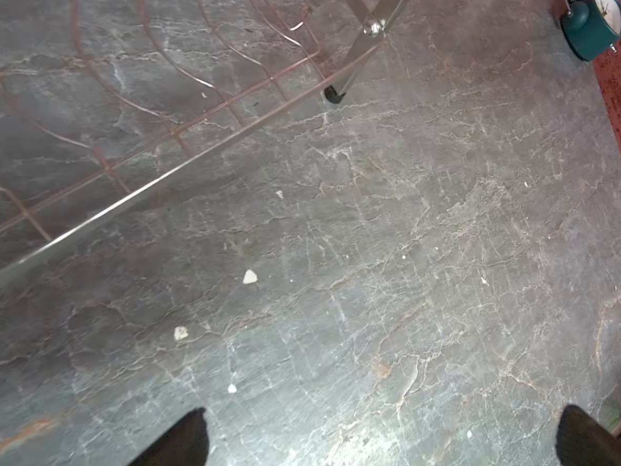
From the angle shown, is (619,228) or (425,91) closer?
(425,91)

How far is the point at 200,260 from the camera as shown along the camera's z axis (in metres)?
0.238

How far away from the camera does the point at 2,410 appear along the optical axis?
19.7cm

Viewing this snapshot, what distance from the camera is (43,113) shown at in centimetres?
22.9

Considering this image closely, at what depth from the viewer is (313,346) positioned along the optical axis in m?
0.250

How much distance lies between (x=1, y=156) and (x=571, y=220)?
513 millimetres

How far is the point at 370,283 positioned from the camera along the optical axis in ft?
0.900

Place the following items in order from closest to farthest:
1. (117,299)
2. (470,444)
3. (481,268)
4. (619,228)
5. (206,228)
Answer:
(117,299) < (206,228) < (470,444) < (481,268) < (619,228)

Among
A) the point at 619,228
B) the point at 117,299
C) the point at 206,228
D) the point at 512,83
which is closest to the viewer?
the point at 117,299

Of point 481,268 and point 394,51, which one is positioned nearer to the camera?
point 481,268

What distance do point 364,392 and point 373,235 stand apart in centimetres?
11.0

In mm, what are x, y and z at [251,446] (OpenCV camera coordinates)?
(-32, 119, 225)

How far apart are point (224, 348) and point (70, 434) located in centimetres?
7.5

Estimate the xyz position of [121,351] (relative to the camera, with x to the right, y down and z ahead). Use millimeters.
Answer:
(-97, 59, 216)

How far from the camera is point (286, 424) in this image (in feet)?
0.766

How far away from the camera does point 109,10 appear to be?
9.97 inches

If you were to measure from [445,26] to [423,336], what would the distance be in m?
0.320

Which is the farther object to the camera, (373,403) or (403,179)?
(403,179)

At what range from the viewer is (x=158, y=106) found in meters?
0.250

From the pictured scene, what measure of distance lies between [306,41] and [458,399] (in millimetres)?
309

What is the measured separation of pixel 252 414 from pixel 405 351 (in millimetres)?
118

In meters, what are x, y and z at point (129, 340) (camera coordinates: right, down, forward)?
(-0.094, 0.055, 0.218)

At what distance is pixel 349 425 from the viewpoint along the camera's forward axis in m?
0.246
